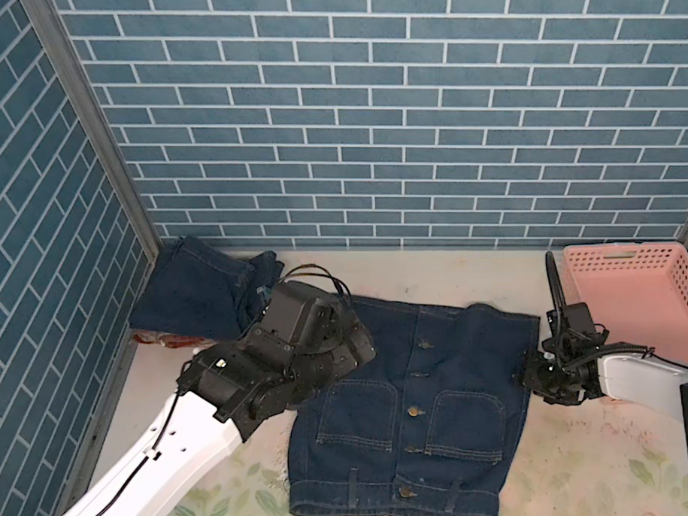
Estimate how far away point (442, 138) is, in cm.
106.0
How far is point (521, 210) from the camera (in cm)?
119.9
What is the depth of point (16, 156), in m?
0.822
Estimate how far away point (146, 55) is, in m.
0.940
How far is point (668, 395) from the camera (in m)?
0.603
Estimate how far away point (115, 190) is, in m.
1.114
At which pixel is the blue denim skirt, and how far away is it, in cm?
(195, 289), 106.0 cm
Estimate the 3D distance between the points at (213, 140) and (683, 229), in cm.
102.4
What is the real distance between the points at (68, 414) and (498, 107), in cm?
92.9
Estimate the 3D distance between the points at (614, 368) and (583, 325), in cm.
12.7
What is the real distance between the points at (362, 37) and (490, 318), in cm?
55.9
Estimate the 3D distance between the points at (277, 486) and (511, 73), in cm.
80.1
